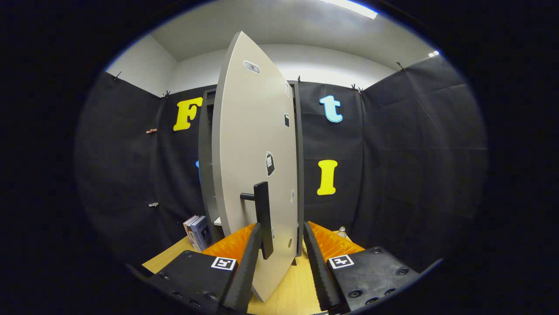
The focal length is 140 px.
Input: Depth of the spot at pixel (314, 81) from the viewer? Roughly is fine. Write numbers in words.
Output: One hundred centimetres
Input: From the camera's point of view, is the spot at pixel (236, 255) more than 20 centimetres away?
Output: Nope
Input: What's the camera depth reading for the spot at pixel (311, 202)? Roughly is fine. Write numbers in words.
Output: One hundred one centimetres
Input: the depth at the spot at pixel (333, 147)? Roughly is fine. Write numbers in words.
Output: One hundred centimetres
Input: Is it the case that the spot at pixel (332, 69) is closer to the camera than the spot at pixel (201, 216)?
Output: Nope
